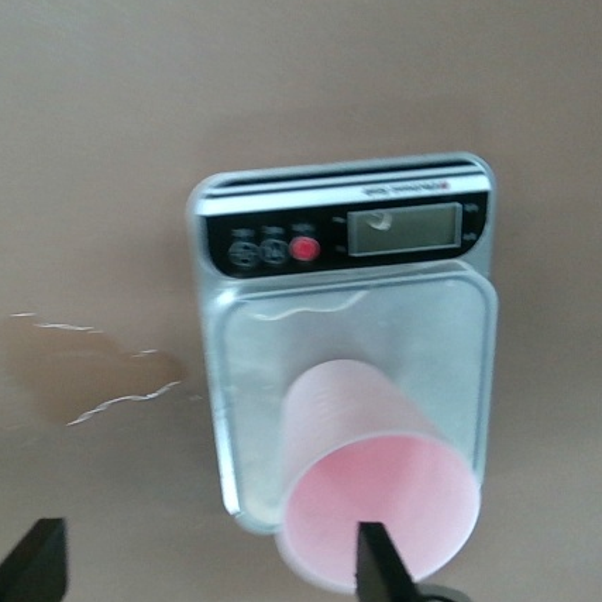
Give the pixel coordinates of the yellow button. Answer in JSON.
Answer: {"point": null}
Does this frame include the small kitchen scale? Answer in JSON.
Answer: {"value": true}
